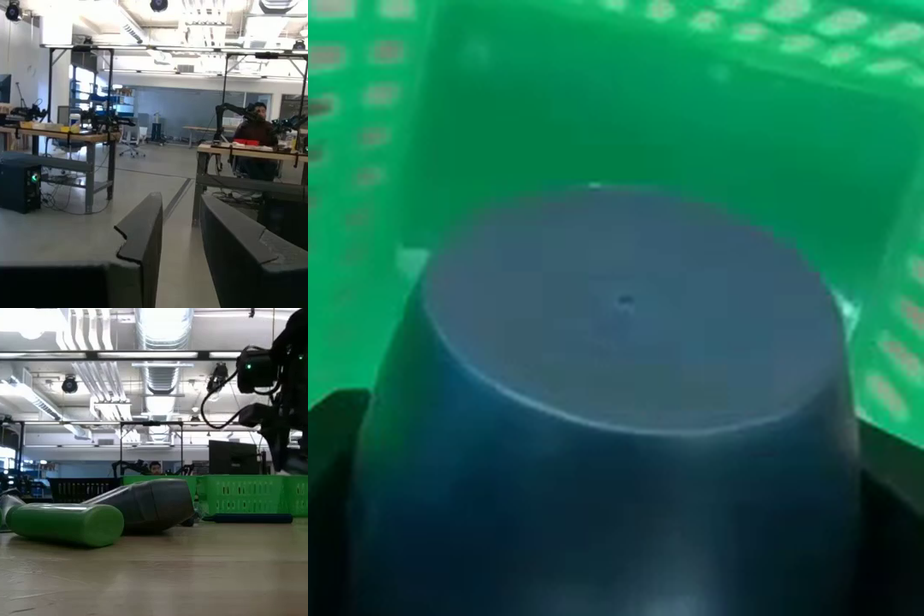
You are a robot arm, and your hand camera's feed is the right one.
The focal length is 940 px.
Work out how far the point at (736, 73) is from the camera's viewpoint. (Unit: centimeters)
The camera is 15.7 cm from the point at (736, 73).
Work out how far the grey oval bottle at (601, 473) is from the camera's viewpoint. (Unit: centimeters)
The camera is 7.1 cm from the grey oval bottle at (601, 473).
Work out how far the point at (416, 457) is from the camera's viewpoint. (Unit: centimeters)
The camera is 7.5 cm from the point at (416, 457).
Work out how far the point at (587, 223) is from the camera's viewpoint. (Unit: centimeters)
The camera is 8.5 cm from the point at (587, 223).
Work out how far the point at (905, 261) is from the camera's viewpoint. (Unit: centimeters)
The camera is 16.6 cm from the point at (905, 261).
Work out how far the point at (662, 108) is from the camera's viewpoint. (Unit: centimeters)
The camera is 15.9 cm from the point at (662, 108).
